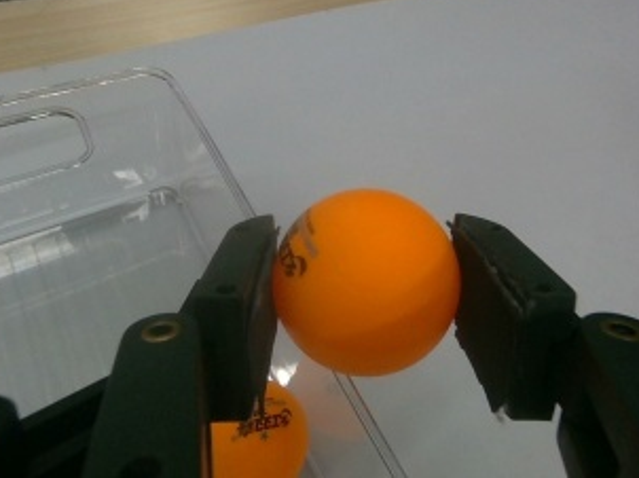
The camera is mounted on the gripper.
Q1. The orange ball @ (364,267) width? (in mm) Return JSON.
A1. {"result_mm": 32}

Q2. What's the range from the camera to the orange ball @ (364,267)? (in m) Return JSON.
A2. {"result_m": 0.072}

